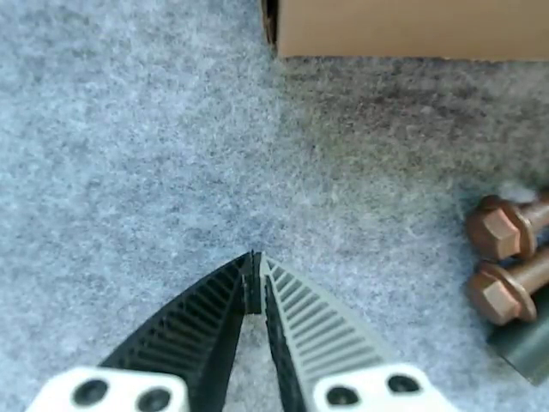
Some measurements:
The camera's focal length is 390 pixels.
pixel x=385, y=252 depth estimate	4.7 inches
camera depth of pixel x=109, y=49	4.4 inches
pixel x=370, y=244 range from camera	4.7 inches
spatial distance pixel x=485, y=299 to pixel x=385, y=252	1.2 inches
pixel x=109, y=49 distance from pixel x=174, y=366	3.5 inches
